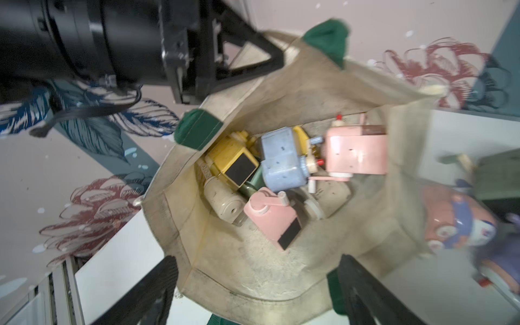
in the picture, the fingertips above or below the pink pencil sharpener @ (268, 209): below
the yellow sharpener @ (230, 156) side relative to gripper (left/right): left
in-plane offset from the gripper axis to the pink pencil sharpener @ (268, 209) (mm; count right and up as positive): [13, -98]
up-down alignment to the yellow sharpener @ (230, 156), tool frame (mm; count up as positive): -31
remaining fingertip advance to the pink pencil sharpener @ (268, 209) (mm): 155
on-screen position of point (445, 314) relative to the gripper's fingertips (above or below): below
